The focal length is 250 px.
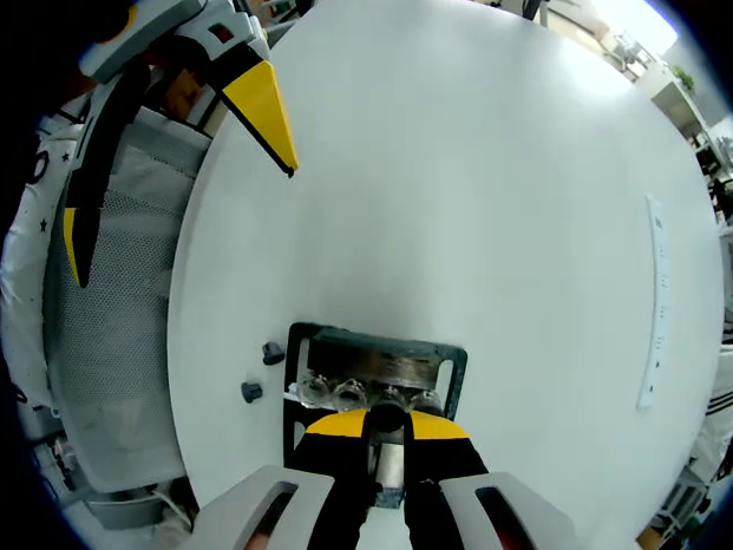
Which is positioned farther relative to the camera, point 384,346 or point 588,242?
point 588,242

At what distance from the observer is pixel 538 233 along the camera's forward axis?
0.18m

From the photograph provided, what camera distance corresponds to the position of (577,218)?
0.583 feet

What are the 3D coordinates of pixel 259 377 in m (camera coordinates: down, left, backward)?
(0.086, 0.094, -0.189)

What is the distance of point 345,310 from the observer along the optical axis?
189 mm

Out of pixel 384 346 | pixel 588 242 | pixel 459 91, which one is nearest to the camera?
pixel 384 346

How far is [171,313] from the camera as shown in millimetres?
207

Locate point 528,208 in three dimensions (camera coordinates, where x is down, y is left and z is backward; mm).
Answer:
(-62, -142, -184)

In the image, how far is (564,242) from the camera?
177mm

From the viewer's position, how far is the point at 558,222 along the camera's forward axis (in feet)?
0.59

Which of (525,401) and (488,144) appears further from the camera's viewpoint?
(488,144)

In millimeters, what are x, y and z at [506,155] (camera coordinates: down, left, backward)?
(-117, -131, -192)

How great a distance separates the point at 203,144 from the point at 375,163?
0.718ft

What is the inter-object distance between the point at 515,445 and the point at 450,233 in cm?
20.3

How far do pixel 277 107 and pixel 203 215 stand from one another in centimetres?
20.0

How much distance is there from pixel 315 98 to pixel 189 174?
17.0 cm

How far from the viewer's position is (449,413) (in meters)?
0.16

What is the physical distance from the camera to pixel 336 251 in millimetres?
195

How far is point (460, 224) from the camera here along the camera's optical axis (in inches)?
7.41

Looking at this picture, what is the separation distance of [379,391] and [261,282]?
131 millimetres

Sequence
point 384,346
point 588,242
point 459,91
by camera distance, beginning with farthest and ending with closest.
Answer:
1. point 459,91
2. point 588,242
3. point 384,346

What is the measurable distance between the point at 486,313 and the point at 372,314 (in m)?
0.09
